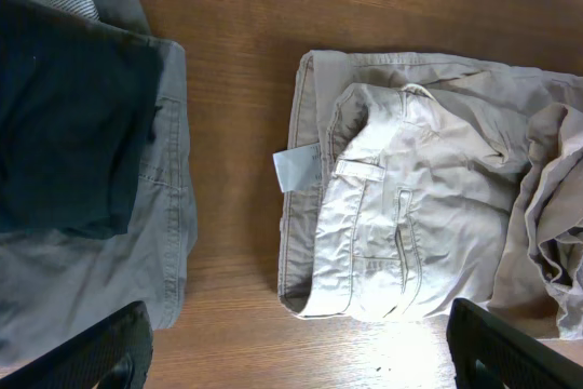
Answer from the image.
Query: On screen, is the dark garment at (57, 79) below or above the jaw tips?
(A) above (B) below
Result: (A)
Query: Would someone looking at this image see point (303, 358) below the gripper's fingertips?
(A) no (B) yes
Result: (B)
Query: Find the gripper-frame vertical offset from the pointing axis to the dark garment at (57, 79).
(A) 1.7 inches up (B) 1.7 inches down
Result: (A)
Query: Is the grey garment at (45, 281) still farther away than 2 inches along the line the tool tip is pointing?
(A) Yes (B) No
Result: (A)
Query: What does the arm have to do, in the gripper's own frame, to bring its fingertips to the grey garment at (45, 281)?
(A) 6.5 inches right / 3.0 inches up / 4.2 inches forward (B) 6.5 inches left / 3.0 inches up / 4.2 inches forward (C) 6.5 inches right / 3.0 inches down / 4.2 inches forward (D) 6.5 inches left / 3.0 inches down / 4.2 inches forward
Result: (D)
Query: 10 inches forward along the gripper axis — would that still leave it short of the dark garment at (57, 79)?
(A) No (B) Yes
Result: (A)
